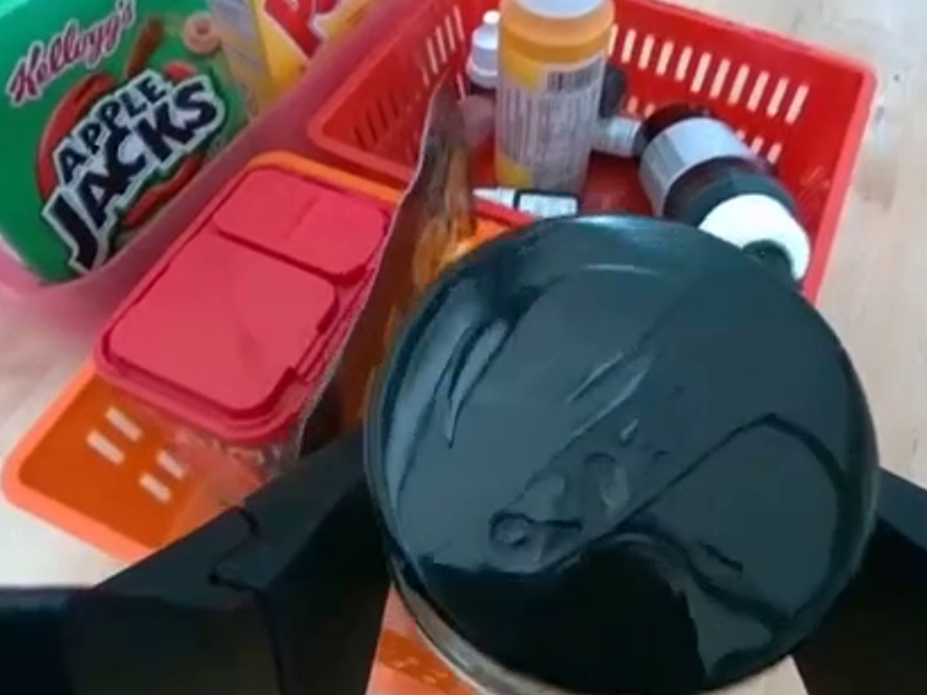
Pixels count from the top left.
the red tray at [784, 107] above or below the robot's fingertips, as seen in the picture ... Above
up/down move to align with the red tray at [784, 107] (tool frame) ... Up by 3 centimeters
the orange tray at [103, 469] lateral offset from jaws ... Left by 10 centimeters
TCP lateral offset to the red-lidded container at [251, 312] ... Left by 6 centimeters
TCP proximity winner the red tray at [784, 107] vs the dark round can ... The dark round can
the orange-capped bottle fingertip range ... 14 centimeters
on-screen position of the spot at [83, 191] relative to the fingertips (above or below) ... Above
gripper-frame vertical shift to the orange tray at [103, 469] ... Down by 4 centimeters
